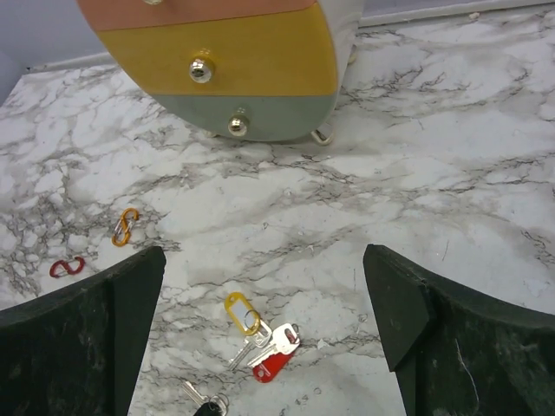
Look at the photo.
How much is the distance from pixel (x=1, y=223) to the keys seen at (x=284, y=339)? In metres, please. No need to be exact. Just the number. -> 0.49
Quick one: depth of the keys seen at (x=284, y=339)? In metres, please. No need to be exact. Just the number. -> 0.31
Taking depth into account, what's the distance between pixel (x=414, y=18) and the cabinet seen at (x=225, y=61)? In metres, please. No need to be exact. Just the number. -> 0.29
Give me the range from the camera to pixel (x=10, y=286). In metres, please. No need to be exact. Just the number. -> 0.45
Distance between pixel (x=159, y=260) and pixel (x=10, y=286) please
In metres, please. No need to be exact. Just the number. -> 0.44
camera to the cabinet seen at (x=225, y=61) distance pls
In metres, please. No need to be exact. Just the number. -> 0.29
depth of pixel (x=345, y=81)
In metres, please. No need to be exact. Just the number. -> 0.42
